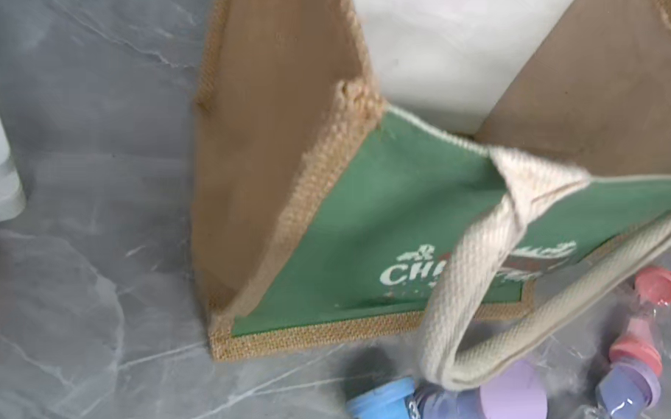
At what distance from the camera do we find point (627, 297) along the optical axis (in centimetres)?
44.3

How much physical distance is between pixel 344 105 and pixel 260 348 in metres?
0.233

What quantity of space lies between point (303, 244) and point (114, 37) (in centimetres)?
28.0

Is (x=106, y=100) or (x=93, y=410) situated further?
(x=106, y=100)

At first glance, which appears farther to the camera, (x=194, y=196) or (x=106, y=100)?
(x=106, y=100)

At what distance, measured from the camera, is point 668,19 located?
10.68 inches

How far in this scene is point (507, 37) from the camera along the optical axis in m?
0.382

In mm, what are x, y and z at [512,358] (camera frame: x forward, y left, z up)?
(242, -91, -72)

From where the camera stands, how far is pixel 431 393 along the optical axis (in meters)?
0.330

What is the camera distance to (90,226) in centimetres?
33.6

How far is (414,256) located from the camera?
237 mm

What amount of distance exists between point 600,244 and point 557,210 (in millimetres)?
109

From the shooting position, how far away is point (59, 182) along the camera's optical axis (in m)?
0.341

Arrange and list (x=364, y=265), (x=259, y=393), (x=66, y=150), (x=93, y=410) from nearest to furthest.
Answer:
(x=364, y=265), (x=93, y=410), (x=259, y=393), (x=66, y=150)

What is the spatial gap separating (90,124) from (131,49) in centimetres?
6.7

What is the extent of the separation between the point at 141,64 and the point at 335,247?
0.258 meters

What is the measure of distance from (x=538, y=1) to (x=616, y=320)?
28.3 centimetres

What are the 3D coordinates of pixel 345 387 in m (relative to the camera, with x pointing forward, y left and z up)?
(0.335, -0.010, -0.110)

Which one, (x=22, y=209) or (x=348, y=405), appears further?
(x=22, y=209)

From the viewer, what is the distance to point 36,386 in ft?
0.965

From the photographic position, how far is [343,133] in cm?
12.6

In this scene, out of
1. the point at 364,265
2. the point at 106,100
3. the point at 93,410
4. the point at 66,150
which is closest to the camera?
the point at 364,265

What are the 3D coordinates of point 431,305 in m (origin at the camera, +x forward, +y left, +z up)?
(0.171, -0.035, -0.032)
